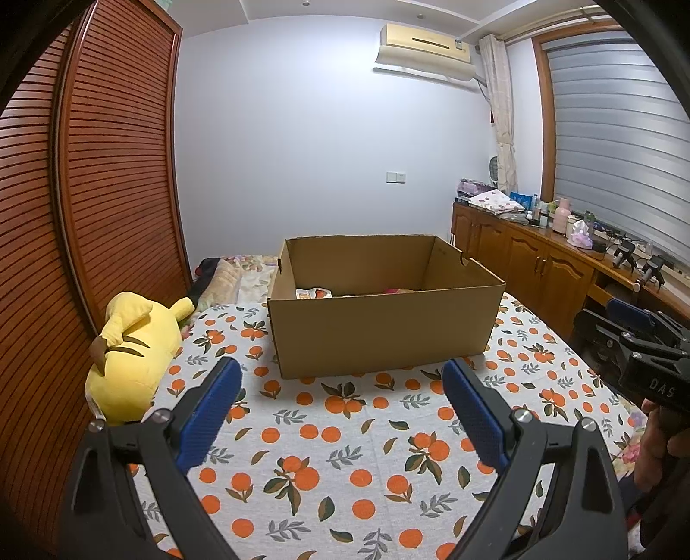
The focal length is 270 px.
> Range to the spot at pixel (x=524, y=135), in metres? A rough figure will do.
It's about 1.55 m away.
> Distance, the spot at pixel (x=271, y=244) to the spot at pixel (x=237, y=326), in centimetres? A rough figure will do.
Roughly 188 cm in a straight line.
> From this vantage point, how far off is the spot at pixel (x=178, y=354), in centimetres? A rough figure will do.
Close to 36 cm.
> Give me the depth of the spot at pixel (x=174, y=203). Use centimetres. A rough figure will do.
Its depth is about 105 cm.
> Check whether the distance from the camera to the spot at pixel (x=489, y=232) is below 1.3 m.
No.
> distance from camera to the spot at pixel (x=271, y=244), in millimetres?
It's 2226 mm away.
